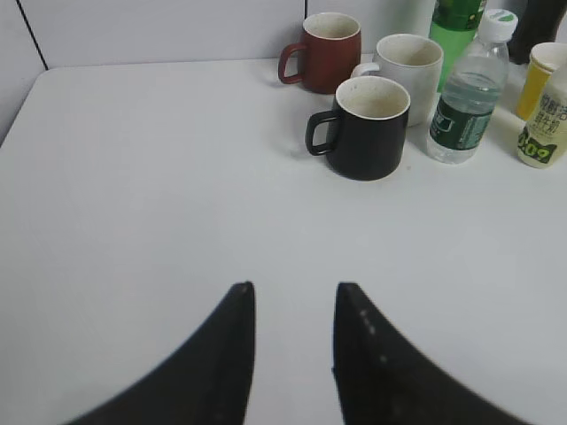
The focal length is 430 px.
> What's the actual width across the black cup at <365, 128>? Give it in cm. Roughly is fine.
About 10 centimeters
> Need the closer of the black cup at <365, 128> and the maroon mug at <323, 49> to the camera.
The black cup
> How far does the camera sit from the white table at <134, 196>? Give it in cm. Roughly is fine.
About 48 centimeters
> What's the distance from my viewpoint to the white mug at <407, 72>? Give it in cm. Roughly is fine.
About 52 centimeters
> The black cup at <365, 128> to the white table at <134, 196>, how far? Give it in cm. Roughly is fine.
About 26 centimeters
